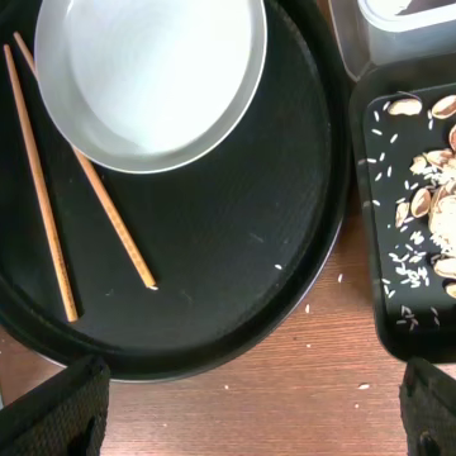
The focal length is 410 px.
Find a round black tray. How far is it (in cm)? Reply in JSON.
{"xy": [234, 217], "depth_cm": 31.6}
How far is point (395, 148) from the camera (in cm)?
28.6
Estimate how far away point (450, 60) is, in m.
0.26
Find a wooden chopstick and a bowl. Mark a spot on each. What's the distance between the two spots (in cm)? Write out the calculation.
Wooden chopstick: pixel (43, 198), depth ≈ 34.9 cm
Bowl: pixel (150, 63), depth ≈ 32.3 cm
Offset in the image plane ≈ 14.3 cm
Depth offset = 34.9 - 32.3 = 2.6 cm
Distance = √(offset in the image plane² + depth offset²) = √(14.3² + 2.6²) = 14.5 cm
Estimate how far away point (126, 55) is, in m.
0.33
